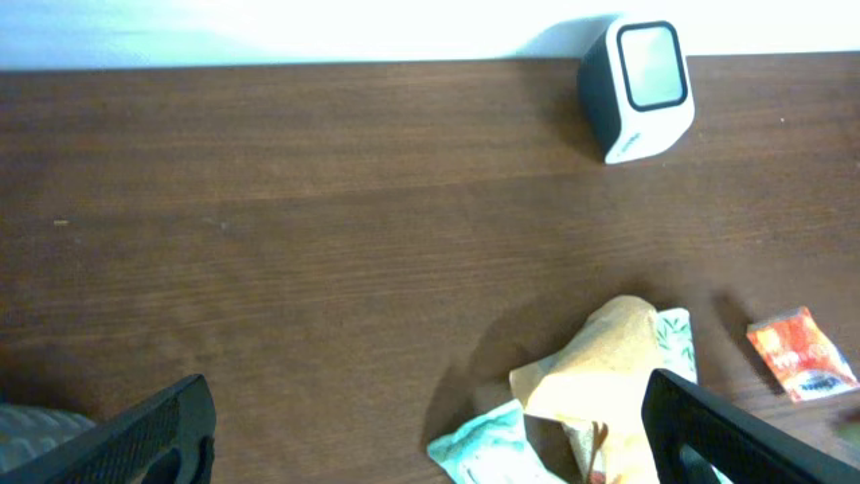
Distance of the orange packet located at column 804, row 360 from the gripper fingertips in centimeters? about 44.6 cm
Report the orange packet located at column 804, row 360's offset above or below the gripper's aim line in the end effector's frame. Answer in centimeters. down 19.1 cm
